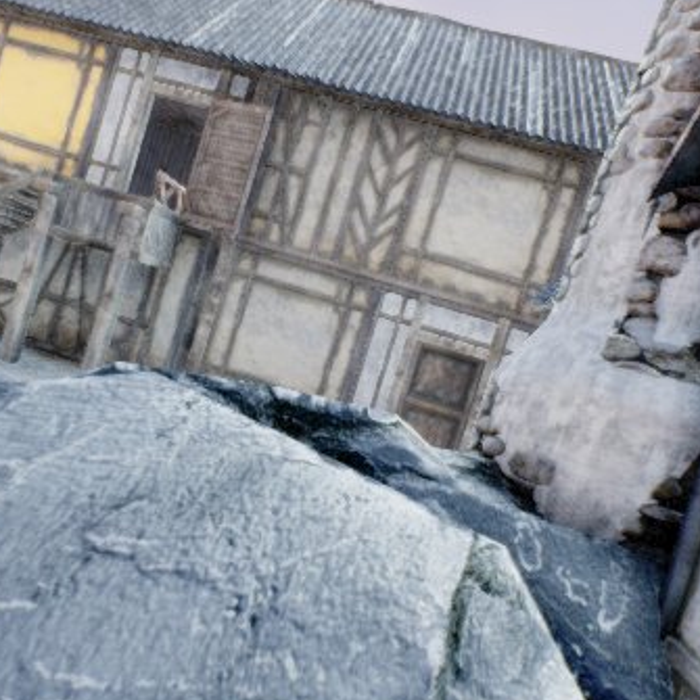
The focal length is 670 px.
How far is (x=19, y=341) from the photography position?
1002 cm

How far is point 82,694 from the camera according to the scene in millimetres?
1812

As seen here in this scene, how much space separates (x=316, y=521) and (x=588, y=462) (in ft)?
5.74

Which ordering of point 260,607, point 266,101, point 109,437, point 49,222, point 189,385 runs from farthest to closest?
1. point 266,101
2. point 49,222
3. point 189,385
4. point 109,437
5. point 260,607

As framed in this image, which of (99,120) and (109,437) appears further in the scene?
(99,120)

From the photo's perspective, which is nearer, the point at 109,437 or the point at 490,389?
the point at 109,437

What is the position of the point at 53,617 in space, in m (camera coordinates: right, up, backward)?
(-0.88, -0.78, -1.90)

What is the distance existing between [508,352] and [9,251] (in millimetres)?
9171

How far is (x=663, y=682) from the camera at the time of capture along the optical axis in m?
3.23

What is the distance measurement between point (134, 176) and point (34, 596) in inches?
675

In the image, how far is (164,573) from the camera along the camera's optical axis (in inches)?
83.6

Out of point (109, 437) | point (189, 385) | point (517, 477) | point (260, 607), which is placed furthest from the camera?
point (517, 477)

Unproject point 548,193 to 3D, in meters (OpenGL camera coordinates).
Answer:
(3.25, 2.65, -11.57)

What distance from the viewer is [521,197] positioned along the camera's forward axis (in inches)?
456

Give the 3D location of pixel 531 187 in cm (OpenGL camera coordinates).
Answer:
(298, 276, -1158)

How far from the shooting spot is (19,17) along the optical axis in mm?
11651

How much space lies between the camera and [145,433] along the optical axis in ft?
8.21

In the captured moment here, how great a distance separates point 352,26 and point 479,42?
2738 mm

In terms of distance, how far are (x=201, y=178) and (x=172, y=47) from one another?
228 cm

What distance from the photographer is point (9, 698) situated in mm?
1732

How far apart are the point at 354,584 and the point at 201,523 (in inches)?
22.8

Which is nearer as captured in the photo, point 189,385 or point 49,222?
point 189,385

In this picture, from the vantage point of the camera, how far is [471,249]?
1163 centimetres
